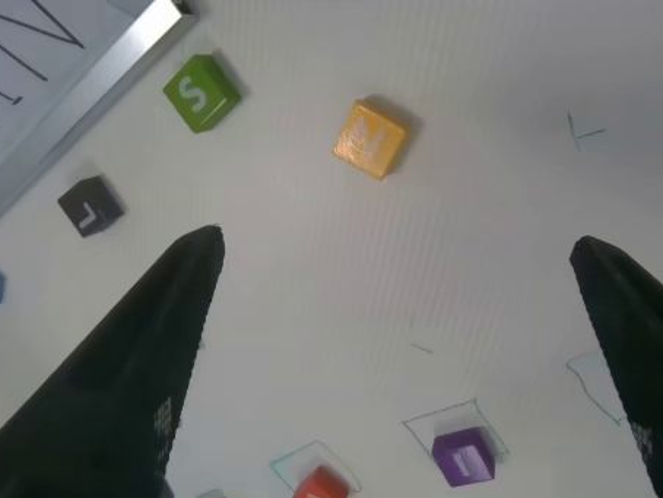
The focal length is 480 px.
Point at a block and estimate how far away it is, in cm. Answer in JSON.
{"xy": [462, 453], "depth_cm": 28.8}
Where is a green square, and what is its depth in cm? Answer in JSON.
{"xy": [199, 89], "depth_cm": 25.1}
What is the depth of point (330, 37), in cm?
23.8
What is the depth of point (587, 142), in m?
0.22
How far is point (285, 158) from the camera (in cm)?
26.8
